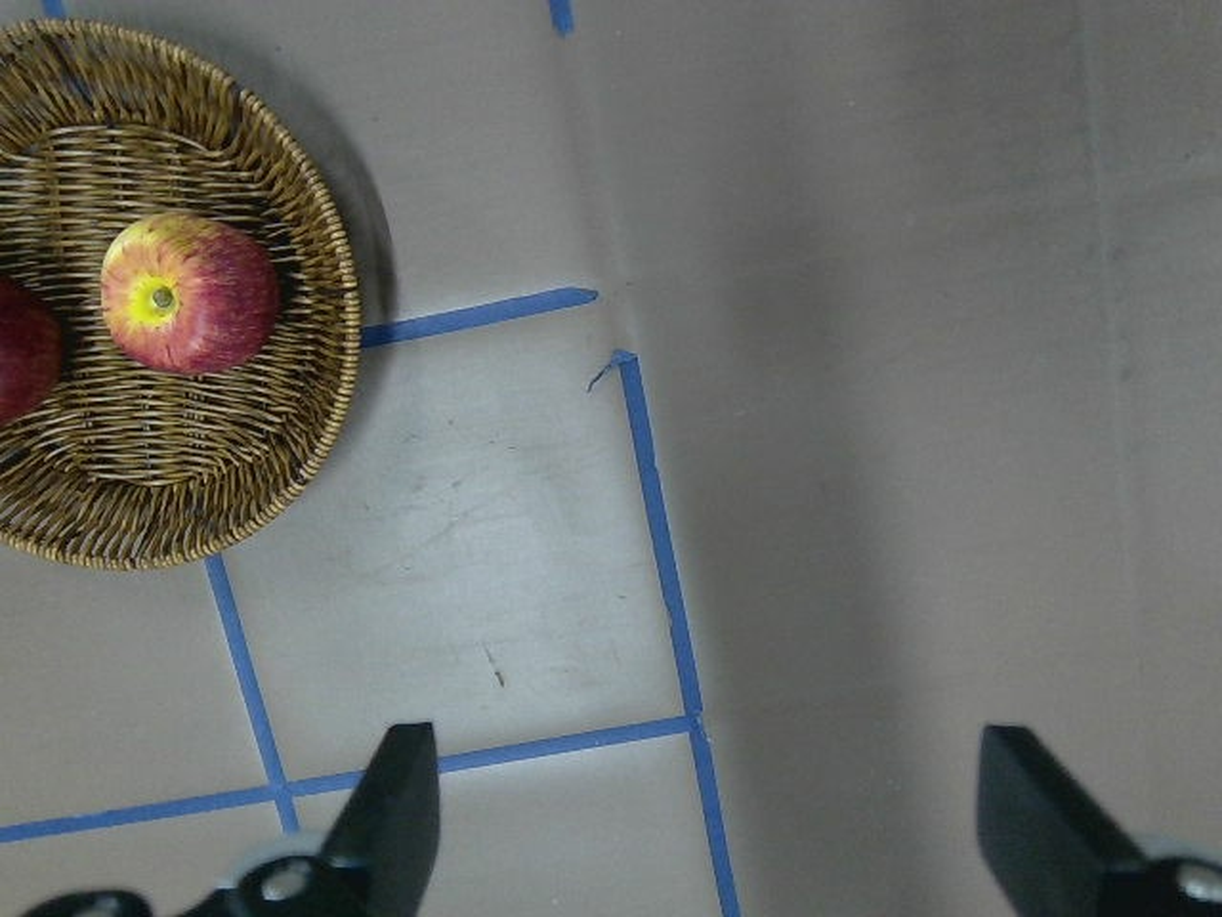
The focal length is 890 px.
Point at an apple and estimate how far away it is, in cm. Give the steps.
Location: (188, 281)
Endpoints: (190, 214), (190, 373)
Size in pixels = 373 - 214 = 159 px
Physical size ~ 6.9 cm
Distance = focal length * physical size / size in pixels = 890 * 6.9 / 159 = 38.6 cm
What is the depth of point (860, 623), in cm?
47.5
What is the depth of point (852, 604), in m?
0.473
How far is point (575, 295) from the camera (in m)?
0.440
